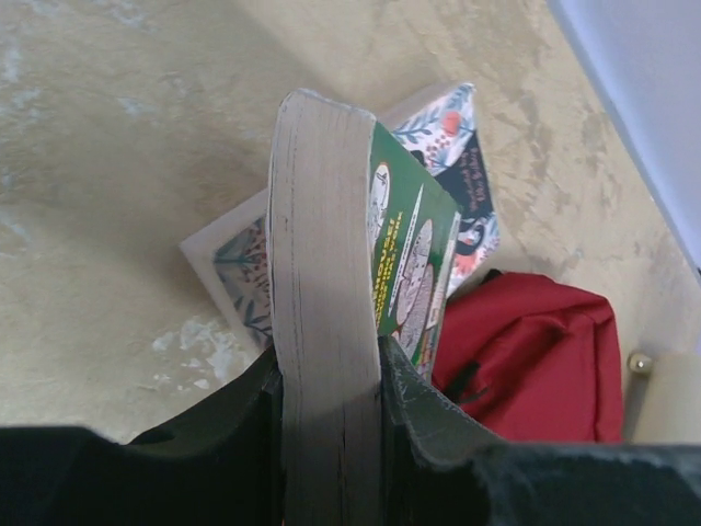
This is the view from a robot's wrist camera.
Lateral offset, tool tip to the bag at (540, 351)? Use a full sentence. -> I need to move sideways to line up with the bag at (540, 351), and the move is 14.5 cm right.
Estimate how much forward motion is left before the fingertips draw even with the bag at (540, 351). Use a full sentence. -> Along the gripper's pointing direction, the bag at (540, 351) lies ahead of the fingertips by 11.8 cm.
